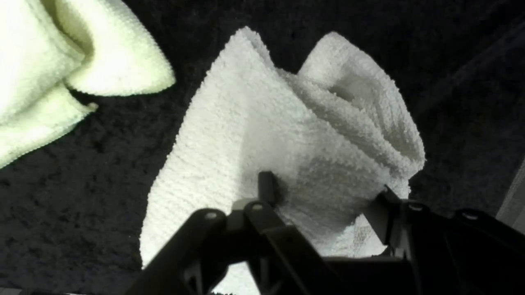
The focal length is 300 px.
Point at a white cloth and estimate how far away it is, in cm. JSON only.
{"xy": [316, 125], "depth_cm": 13.9}
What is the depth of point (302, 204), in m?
0.15
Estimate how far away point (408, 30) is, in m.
0.18
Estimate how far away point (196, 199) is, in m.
0.17
